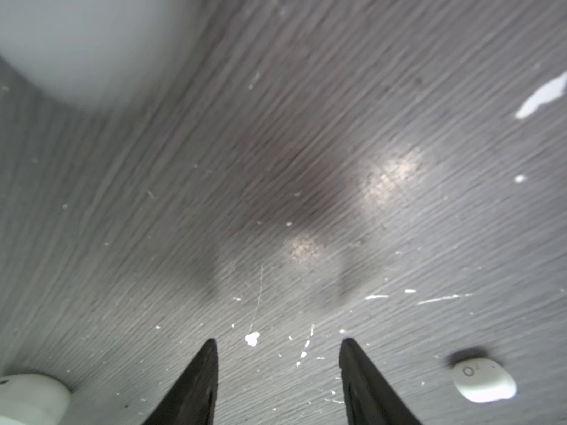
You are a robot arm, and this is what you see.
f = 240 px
depth reading for the blurry probable earbud seen at (x=484, y=383): 11 centimetres
depth reading for the point at (x=392, y=257): 9 centimetres
the point at (x=372, y=106) depth from viewpoint: 7 centimetres
the blurry probable earbud seen at (x=484, y=383) / the point at (x=396, y=110) distance: 12 centimetres
depth reading for the point at (x=396, y=110): 7 centimetres
greater camera distance (the point at (x=206, y=291), the point at (x=396, y=121)): the point at (x=206, y=291)
the point at (x=365, y=146) depth (from camera): 7 centimetres
depth of the point at (x=257, y=219): 9 centimetres
